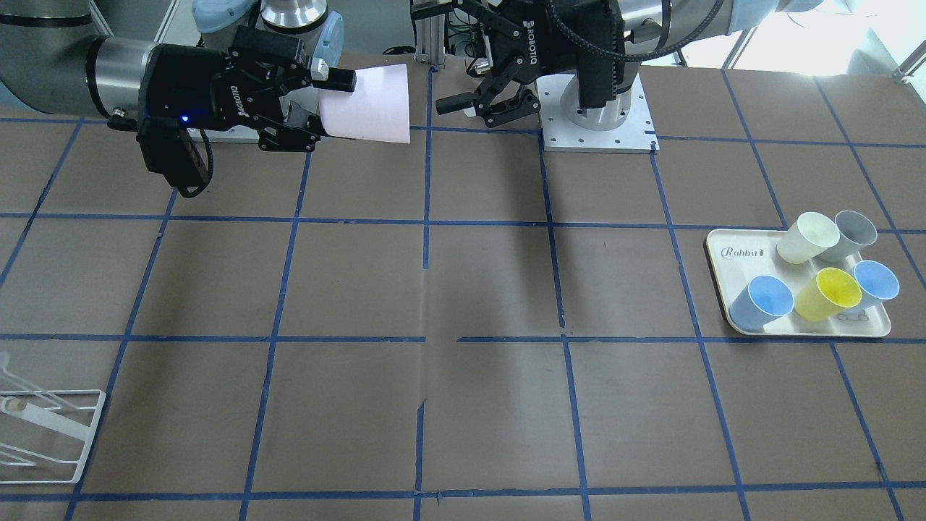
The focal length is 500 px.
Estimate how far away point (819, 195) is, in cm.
104.5
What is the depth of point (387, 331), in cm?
85.9
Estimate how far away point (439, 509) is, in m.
0.72
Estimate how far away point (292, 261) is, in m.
0.91
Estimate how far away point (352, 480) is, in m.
0.74
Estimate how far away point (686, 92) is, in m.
1.18
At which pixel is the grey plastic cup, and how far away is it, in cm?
(855, 232), 93.7 cm
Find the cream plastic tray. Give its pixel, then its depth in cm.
(737, 257), 95.9 cm
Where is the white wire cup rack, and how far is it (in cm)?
(44, 435), 74.4 cm
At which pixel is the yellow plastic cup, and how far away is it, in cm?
(834, 290), 88.0 cm
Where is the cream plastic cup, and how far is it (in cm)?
(812, 233), 93.8 cm
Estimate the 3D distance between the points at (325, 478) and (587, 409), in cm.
41.4
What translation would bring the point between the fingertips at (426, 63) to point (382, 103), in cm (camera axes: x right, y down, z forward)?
-4.1, 4.2, -1.2
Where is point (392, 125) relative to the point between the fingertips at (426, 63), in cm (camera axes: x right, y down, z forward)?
-3.3, 6.0, 0.0
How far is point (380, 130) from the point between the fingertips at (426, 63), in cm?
7.8
